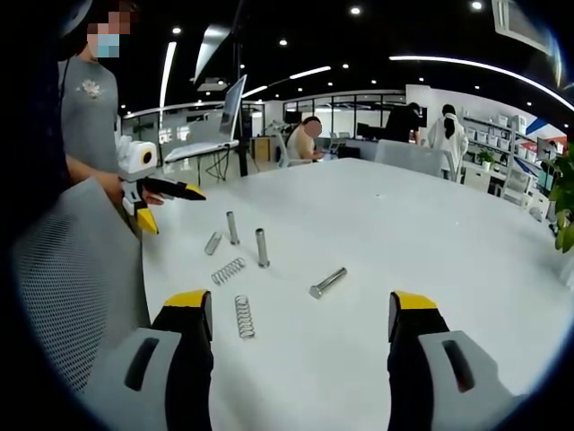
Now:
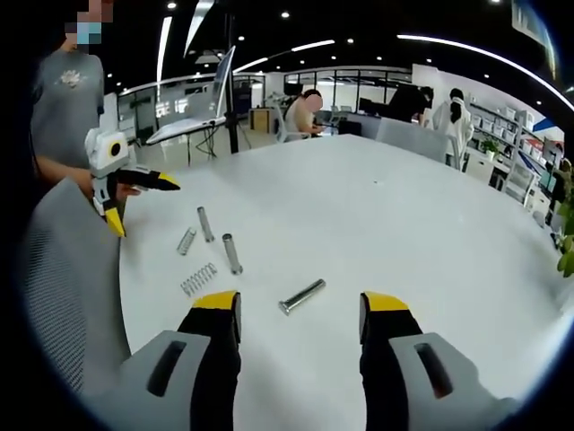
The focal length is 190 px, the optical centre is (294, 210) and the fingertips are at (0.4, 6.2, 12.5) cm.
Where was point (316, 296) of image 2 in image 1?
[340, 281]
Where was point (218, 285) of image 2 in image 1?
[246, 276]
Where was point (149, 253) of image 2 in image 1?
[174, 254]
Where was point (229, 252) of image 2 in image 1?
[259, 245]
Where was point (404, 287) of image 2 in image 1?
[419, 279]
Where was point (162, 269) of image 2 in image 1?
[190, 266]
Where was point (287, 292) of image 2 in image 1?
[314, 279]
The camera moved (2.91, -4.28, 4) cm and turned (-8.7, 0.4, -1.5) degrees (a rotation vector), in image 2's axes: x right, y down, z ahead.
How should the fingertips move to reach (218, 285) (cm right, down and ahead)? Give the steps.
In image 1: (246, 276)
Lens distortion: too large to triangulate
Depth ≈ 20.8 cm
Right of the camera ≈ -9.4 cm
Down from the camera ≈ 9.2 cm
Offset = (right, down, depth) − fingertips = (-9.4, 9.2, 20.8) − (0.4, 6.2, 12.5) = (-9.8, 3.0, 8.3) cm
Would the fingertips close on that exact spot? no
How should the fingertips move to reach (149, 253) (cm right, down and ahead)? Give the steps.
In image 1: (174, 254)
Lens distortion: too large to triangulate
Depth ≈ 23.9 cm
Right of the camera ≈ -23.9 cm
Down from the camera ≈ 7.1 cm
Offset = (right, down, depth) − fingertips = (-23.9, 7.1, 23.9) − (0.4, 6.2, 12.5) = (-24.3, 0.9, 11.4) cm
Would the fingertips close on that exact spot? no
